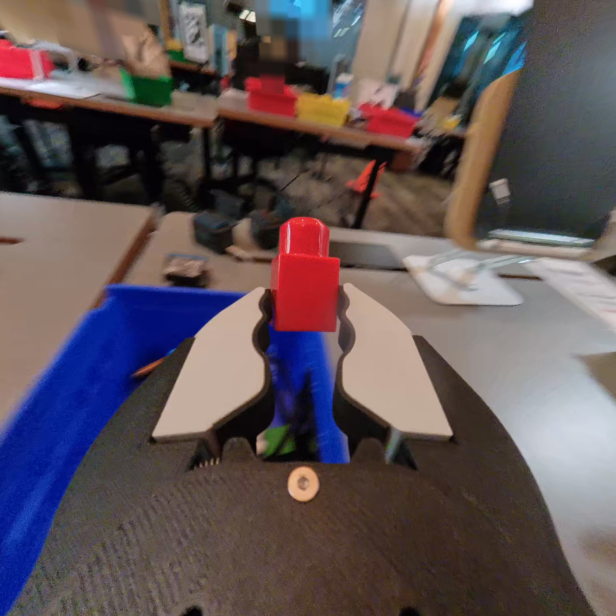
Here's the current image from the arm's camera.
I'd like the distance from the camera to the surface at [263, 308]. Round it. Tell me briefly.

Roughly 11 cm from the viewpoint.

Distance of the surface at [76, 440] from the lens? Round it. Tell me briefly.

20 cm, roughly.

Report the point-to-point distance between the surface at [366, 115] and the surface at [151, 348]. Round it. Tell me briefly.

That's roughly 191 cm.

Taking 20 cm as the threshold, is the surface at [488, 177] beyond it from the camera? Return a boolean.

True

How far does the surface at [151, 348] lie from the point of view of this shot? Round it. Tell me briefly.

Maybe 30 cm.

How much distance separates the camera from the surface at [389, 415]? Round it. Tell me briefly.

Approximately 7 cm.

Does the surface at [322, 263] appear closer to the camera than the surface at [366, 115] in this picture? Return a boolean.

True

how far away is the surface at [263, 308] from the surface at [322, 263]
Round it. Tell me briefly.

Looks like 4 cm.

